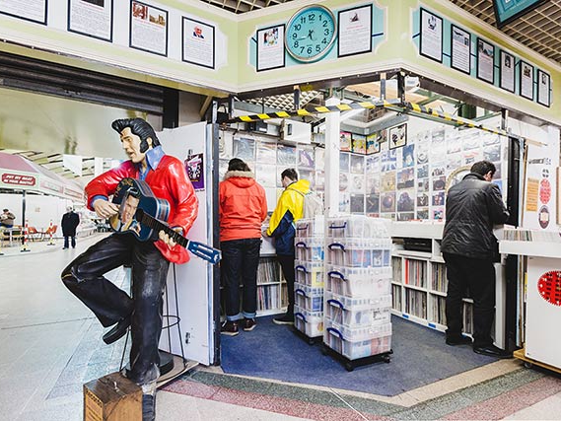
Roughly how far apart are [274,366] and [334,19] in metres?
2.69

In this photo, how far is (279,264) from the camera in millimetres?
4160

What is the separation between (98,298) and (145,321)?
35 centimetres

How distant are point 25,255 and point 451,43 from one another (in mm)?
12361

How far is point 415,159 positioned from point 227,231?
308cm

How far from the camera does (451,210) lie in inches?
121

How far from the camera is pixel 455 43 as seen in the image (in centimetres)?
246

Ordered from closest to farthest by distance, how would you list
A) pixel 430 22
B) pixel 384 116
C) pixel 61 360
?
pixel 430 22 → pixel 61 360 → pixel 384 116

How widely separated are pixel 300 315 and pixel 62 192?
1992cm

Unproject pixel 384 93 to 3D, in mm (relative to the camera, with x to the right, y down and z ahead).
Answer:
(735, -831, 2254)

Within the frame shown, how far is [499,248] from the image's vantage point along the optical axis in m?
2.72

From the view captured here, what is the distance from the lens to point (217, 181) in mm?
2576

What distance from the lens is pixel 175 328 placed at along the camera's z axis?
2736mm

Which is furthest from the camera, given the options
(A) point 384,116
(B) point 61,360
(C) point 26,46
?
(A) point 384,116

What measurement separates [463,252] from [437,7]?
204 cm

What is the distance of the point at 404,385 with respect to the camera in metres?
2.30

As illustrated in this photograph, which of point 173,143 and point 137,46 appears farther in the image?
point 173,143

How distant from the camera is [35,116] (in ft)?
11.9

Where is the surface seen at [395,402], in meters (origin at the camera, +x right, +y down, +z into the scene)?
(0.75, 1.25, 2.06)

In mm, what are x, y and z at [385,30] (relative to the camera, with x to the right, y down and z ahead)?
(728, -1242, 2190)

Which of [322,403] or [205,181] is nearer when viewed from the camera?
[322,403]

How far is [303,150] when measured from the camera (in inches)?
183
